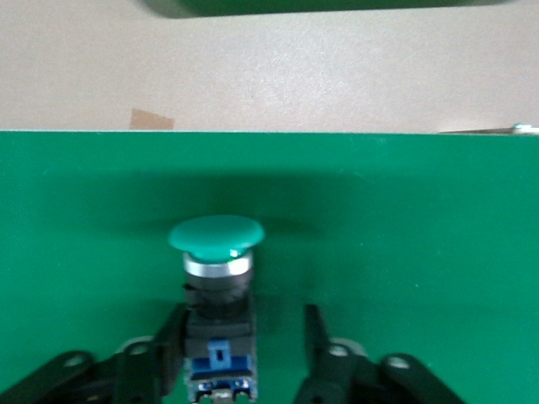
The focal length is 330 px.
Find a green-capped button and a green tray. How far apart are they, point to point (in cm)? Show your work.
Green-capped button: pixel (214, 239), depth ≈ 12.9 cm
Green tray: pixel (407, 233), depth ≈ 15.2 cm
Gap across the image ≈ 8.6 cm
Depth gap = 15.2 - 12.9 = 2.3 cm
Straight-line distance = √(gap across the image² + depth gap²) = √(8.6² + 2.3²) = 8.9 cm
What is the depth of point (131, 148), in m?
0.150
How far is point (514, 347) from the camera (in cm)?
16.1
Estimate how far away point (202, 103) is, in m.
0.213
